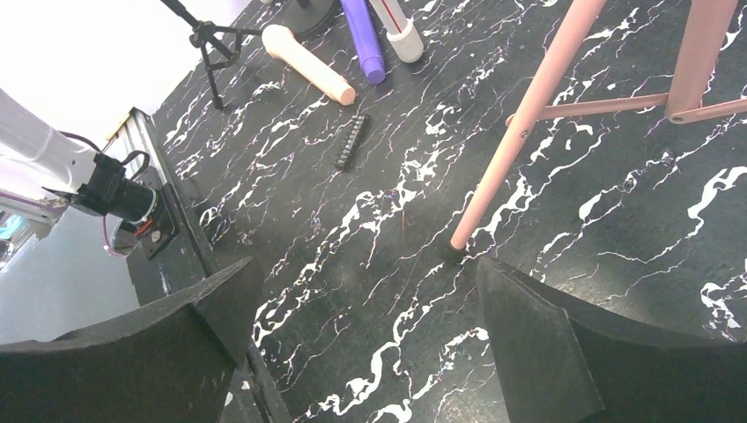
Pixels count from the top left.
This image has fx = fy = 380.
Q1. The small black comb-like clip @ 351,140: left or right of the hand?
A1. left

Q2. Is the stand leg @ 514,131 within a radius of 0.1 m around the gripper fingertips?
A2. no

